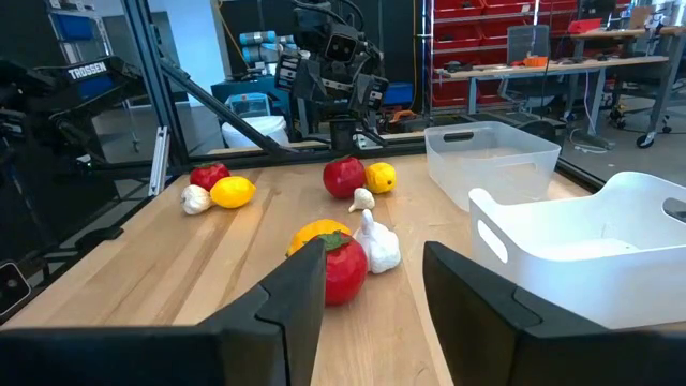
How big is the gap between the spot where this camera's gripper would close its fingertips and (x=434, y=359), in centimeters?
20.6

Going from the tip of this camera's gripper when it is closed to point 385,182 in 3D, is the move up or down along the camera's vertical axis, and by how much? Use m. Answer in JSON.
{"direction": "up", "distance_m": 0.038}

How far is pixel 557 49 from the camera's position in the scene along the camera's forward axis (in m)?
3.379

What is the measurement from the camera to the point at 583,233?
0.393 m

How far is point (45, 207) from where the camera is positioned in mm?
2195

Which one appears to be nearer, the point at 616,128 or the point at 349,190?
the point at 349,190

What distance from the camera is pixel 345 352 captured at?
287 millimetres

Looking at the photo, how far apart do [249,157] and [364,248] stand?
0.495 m

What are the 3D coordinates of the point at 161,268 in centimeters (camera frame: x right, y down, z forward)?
(-22.5, 9.0, 42.3)

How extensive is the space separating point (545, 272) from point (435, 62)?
3.919 m

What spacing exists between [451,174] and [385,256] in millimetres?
208

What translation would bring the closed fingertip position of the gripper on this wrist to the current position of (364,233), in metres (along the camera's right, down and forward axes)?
(0.010, 0.022, 0.264)

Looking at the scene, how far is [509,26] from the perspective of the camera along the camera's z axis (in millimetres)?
3604

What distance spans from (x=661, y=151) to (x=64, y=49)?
184.45 inches

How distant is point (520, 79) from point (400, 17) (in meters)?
1.377

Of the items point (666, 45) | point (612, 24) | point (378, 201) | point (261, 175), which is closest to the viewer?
point (378, 201)

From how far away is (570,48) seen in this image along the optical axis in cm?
335.9

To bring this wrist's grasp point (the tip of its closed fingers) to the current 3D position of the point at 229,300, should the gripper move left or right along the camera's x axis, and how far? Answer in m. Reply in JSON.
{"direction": "left", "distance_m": 0.129}

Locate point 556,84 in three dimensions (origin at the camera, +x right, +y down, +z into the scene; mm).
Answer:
(2119, -1113, 3472)

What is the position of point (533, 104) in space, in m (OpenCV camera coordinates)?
(1.919, -0.927, 3.548)

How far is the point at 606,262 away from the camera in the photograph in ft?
0.807

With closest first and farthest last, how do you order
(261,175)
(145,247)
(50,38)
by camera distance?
1. (145,247)
2. (261,175)
3. (50,38)

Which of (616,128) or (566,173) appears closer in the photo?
(566,173)

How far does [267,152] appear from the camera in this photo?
75.1 centimetres

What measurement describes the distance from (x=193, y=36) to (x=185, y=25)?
0.136 m

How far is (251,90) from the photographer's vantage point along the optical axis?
2617 millimetres
